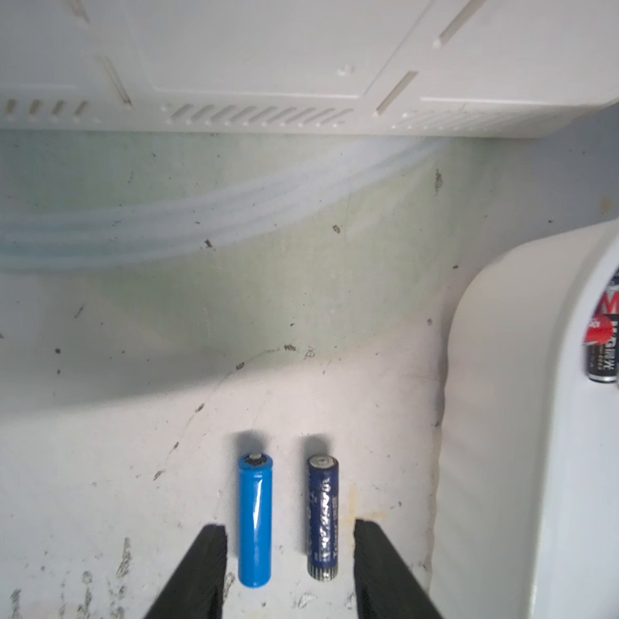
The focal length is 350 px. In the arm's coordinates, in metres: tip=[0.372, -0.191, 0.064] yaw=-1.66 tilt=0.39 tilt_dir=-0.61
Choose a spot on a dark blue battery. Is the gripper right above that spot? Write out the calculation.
Dark blue battery: at (322, 465)
Going straight down, the gripper lands at: (266, 440)
Error right in the image: about 0.021 m
Error up in the image: about -0.008 m
Image right, in the arm's axes = (cos(yaw), sin(yaw)) = (cos(-1.66), sin(-1.66)) = (-0.089, -0.996)
Image up, in the arm's axes = (-sin(yaw), cos(yaw)) = (0.996, -0.089)
Move = error right * image right + error up * image up = 0.021 * (-0.089, -0.996) + (-0.008) * (0.996, -0.089) = (-0.010, -0.020) m
New position = tip + move = (0.372, -0.191) + (-0.010, -0.020) = (0.362, -0.211) m
Distance to move = sqrt((-0.010)^2 + (-0.020)^2) = 0.022 m
Lined up (within 0.02 m)? 0.022 >= 0.02, so no
